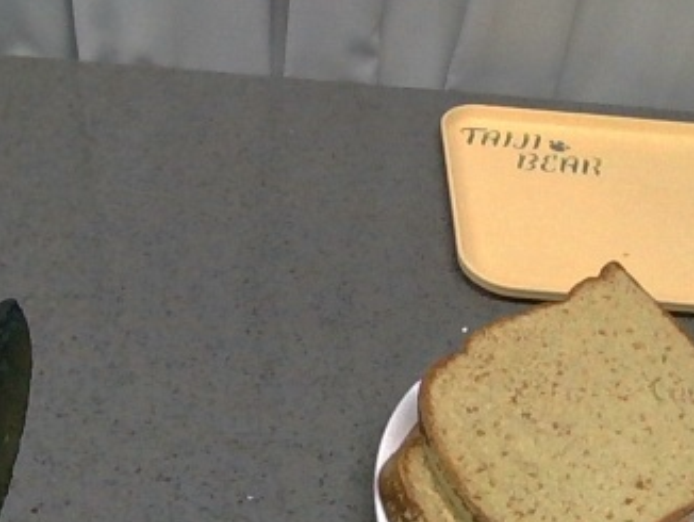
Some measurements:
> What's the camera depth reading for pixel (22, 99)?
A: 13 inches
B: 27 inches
B
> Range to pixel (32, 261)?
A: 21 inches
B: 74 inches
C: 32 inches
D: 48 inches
A
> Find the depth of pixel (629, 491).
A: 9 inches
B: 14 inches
B
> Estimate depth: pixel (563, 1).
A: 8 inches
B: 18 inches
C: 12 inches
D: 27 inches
D
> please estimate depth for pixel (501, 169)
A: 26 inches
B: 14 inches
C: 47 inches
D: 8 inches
A
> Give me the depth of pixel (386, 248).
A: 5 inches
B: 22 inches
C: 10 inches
B
